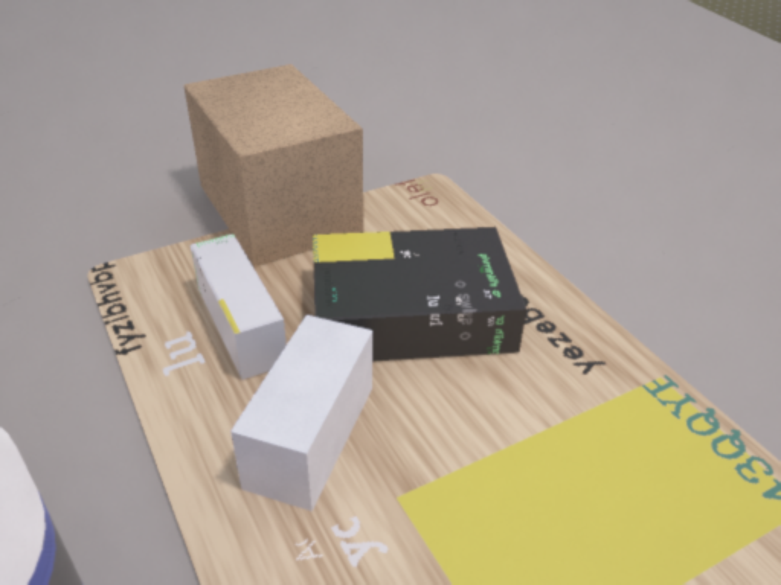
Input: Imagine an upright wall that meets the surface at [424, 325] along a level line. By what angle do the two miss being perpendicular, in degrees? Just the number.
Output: 90
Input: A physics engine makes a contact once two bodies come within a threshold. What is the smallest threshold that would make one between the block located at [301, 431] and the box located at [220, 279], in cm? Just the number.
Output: 1.1
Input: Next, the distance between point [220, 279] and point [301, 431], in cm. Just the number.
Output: 10.0
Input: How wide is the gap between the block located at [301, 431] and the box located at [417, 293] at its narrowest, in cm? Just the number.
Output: 0.4
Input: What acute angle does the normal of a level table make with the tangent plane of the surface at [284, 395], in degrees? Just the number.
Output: 90
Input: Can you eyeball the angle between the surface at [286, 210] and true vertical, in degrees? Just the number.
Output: 0
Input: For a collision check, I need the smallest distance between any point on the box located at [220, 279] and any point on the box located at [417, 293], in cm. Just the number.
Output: 1.3
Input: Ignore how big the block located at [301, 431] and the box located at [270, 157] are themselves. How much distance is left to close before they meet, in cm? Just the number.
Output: 8.2
